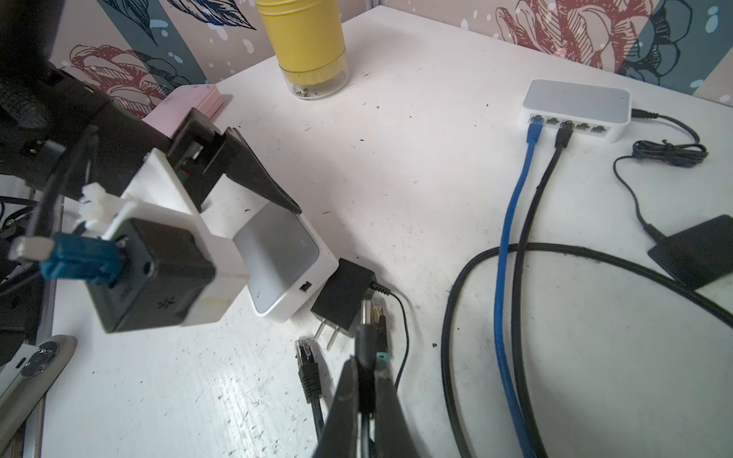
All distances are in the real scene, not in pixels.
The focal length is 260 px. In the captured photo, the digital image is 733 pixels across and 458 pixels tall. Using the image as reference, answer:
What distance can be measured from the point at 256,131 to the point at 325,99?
4.73 inches

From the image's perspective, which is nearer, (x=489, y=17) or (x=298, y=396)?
(x=298, y=396)

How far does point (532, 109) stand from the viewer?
11.72 inches

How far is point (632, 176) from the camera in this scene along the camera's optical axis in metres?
0.254

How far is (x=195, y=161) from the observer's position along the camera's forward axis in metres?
0.161

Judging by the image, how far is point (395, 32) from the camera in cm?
52.5

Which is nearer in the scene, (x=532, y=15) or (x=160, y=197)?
(x=160, y=197)

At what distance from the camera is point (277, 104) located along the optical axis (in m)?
0.434

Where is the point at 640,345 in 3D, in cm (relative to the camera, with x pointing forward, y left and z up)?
(17.8, -19.1, -7.8)

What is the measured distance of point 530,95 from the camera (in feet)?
1.023

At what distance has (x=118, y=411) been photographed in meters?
0.206

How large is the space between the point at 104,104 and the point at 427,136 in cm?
29.8

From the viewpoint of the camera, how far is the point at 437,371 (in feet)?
0.617

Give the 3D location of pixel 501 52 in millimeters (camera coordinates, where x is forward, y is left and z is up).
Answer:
(419, -222, 263)

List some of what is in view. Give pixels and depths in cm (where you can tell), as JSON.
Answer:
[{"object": "plug", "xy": [375, 313]}, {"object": "five-port switch", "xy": [575, 106], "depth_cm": 29.0}, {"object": "loose black connector", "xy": [305, 348], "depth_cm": 20.1}, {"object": "black power adapter", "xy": [344, 297], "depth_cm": 20.4}, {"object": "black cable", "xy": [527, 221]}]

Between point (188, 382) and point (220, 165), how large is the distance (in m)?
0.171

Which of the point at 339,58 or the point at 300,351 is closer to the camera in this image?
the point at 300,351

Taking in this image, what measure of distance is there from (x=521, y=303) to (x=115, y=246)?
24.6cm
